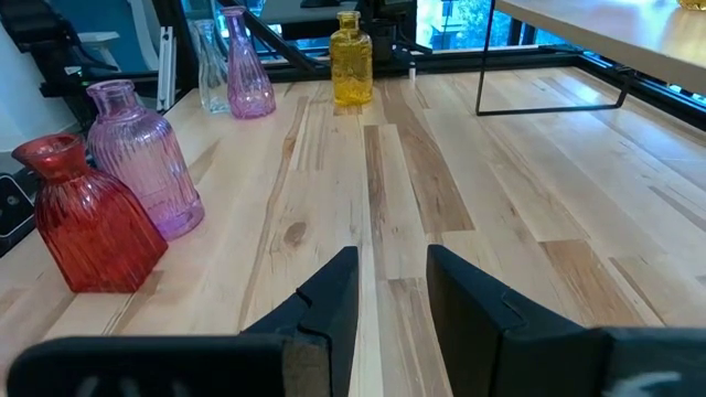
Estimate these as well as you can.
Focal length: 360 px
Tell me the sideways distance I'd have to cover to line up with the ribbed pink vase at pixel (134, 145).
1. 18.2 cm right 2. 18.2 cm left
2
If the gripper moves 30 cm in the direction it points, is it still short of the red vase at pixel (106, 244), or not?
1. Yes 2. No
2
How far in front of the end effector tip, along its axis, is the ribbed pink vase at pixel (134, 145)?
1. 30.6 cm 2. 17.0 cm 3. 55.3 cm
2
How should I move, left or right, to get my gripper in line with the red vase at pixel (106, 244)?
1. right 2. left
2
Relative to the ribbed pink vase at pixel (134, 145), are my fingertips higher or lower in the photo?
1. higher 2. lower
2
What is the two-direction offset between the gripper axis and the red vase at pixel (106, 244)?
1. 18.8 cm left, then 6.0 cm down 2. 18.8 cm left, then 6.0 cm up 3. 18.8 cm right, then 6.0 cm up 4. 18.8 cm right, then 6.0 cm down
1
